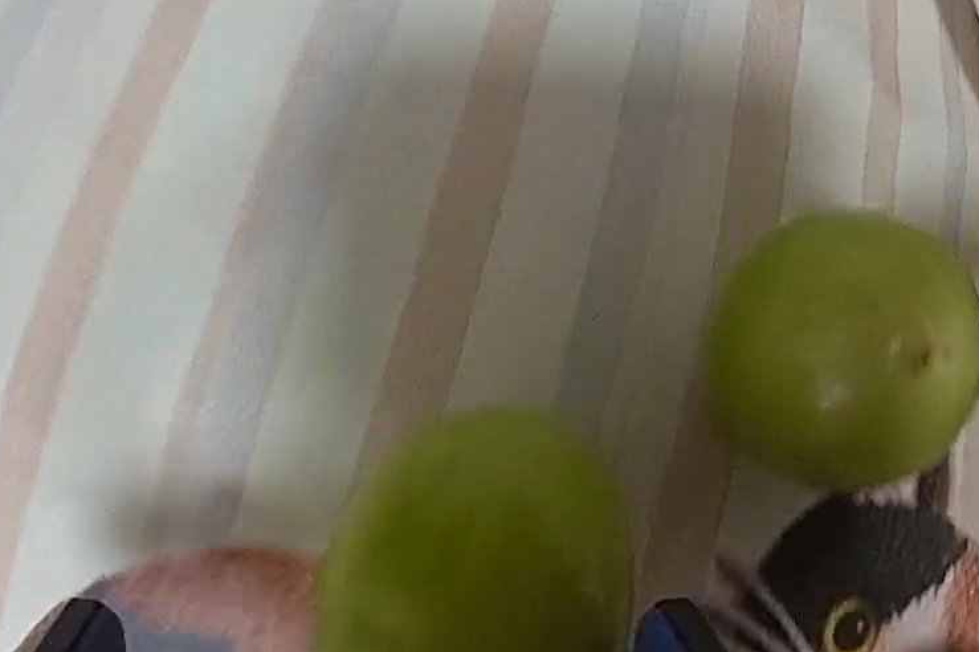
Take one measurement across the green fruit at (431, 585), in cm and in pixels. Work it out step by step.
Actual span ~ 5.0 cm
Edge pixels: (319, 585), (631, 585)
Apparent span = 631 - 319 = 312 px
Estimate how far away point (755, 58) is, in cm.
17.8
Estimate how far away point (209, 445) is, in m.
0.16
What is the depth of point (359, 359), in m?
0.17
